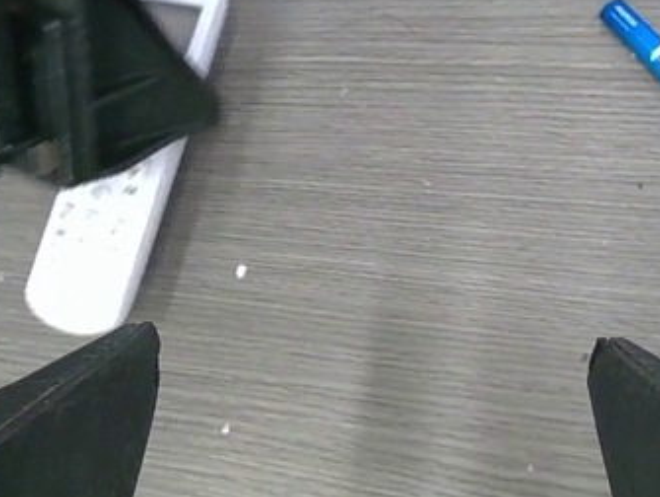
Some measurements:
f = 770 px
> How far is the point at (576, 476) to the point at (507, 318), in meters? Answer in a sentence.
The distance separating the point at (576, 476) and the point at (507, 318) is roughly 0.059 metres.
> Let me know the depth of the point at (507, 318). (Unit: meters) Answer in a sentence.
As far as I can tell, the point at (507, 318) is 0.276 metres from the camera.
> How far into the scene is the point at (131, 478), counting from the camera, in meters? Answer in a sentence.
The point at (131, 478) appears at a camera distance of 0.140 metres.
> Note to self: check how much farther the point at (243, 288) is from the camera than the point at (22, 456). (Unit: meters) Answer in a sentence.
The depth gap between the point at (22, 456) and the farther point at (243, 288) is 0.212 metres.
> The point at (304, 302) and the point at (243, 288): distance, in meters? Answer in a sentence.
The point at (243, 288) lies at a distance from the point at (304, 302) of about 0.027 metres.
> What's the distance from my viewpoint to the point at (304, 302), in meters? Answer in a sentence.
As far as I can tell, the point at (304, 302) is 0.301 metres from the camera.
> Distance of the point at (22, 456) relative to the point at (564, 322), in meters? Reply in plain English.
Straight-line distance, the point at (564, 322) to the point at (22, 456): 0.210 metres.
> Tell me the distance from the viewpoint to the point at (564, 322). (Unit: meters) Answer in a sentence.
Relative to the camera, the point at (564, 322) sits at a depth of 0.269 metres.
